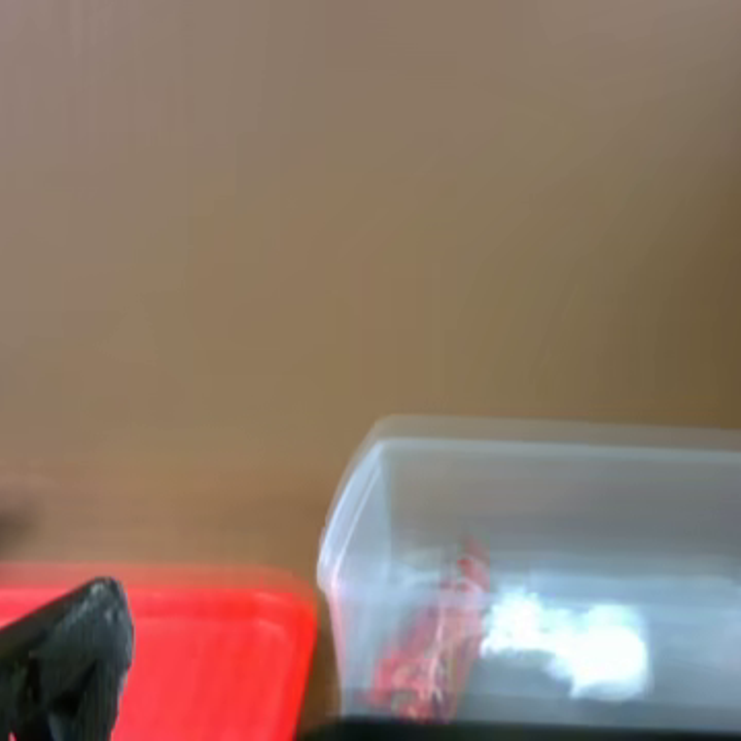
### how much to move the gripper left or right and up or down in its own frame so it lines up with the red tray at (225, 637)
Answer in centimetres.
It's 14.5 cm left and 25.9 cm down in the gripper's frame.

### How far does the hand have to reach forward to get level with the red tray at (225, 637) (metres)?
Around 0.241 m to go.

